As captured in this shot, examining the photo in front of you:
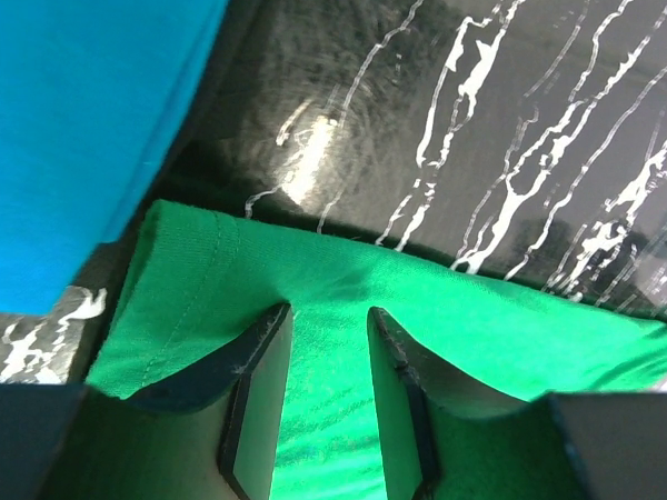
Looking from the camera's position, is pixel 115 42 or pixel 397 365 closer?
pixel 115 42

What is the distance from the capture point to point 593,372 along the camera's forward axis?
36.6cm

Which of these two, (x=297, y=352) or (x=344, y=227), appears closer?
(x=344, y=227)

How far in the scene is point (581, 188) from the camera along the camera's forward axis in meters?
0.20

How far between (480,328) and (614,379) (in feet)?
0.89

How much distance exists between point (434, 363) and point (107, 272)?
0.276ft

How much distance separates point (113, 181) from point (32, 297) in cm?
3.3

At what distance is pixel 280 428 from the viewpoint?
0.19 meters

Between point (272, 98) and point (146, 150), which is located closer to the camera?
point (146, 150)

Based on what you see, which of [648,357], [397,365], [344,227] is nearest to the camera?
[397,365]

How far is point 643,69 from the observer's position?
0.569 feet

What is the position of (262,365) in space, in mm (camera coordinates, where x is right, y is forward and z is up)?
(-17, 101, -27)

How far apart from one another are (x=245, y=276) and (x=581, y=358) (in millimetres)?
308

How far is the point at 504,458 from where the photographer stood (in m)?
0.04

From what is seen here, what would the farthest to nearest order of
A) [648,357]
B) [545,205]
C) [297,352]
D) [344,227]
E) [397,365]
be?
[648,357] → [545,205] → [297,352] → [344,227] → [397,365]

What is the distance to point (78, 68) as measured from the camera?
0.215 feet

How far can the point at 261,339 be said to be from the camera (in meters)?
0.11

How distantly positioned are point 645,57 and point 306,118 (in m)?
0.15

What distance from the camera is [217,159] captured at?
108mm

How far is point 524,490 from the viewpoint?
0.129ft

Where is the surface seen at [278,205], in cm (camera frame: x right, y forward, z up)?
(-1.6, 12.5, 1.3)

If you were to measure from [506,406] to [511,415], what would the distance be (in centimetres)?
3.4

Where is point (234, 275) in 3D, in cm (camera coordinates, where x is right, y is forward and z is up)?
(-2.9, 12.6, -0.7)
